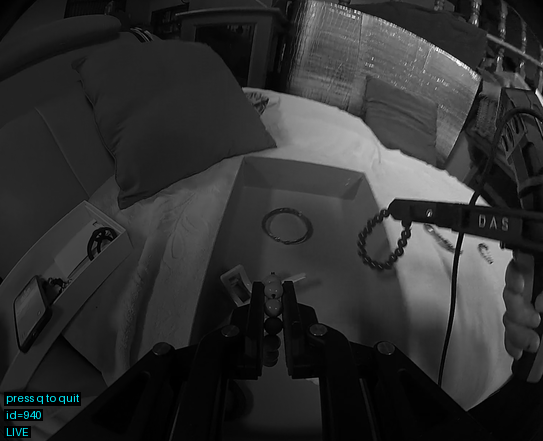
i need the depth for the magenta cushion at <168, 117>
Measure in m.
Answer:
0.302
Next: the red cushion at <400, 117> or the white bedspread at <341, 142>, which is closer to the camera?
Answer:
white bedspread
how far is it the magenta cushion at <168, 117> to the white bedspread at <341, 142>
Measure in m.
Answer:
0.471
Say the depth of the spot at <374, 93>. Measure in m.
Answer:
0.818
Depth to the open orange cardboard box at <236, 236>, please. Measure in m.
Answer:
0.286
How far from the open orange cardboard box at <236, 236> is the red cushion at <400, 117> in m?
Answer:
0.930
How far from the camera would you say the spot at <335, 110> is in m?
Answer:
0.685
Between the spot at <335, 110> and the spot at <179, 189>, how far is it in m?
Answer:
0.606
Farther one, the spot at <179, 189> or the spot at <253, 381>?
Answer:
spot at <179, 189>
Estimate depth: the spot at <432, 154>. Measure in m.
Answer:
0.789
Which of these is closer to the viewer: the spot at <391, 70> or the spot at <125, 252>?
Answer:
spot at <125, 252>
